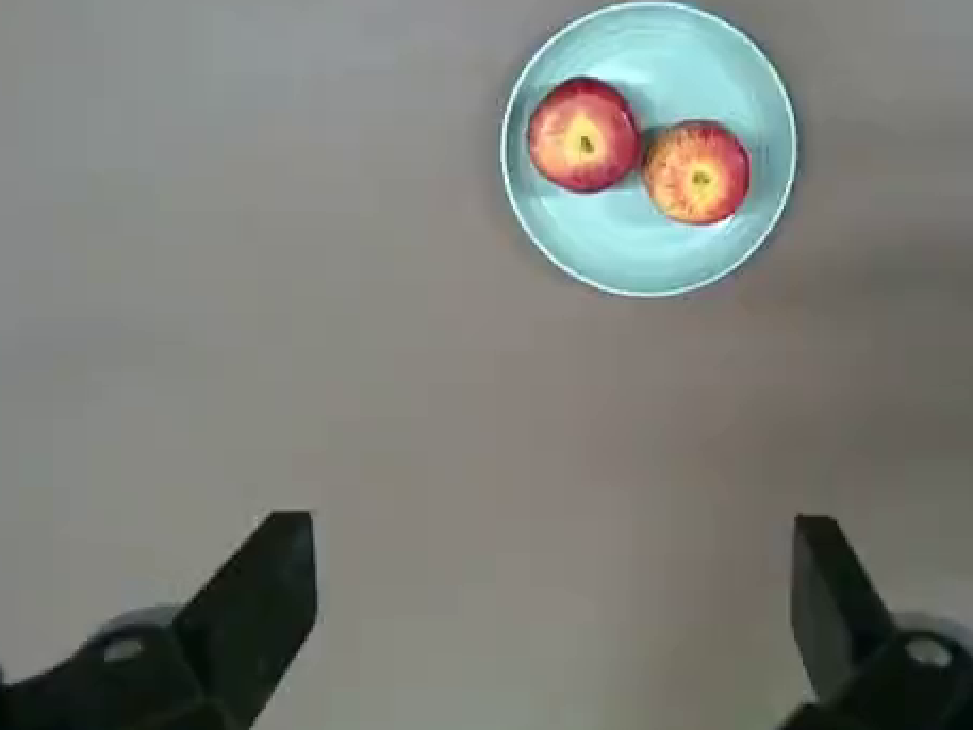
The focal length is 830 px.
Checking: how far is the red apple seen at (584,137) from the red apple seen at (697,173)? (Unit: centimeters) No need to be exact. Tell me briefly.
Around 7 centimeters, point to point.
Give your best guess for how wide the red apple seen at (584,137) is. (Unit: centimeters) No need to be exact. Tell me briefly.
Best guess: 7 centimeters.
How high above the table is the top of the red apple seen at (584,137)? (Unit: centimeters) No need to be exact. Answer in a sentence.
It reaches 8 centimeters.
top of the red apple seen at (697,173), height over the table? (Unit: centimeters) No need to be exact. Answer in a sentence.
Its top is 7 centimeters up.
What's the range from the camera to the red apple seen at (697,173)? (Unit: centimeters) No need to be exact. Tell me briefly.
Estimated at 52 centimeters.
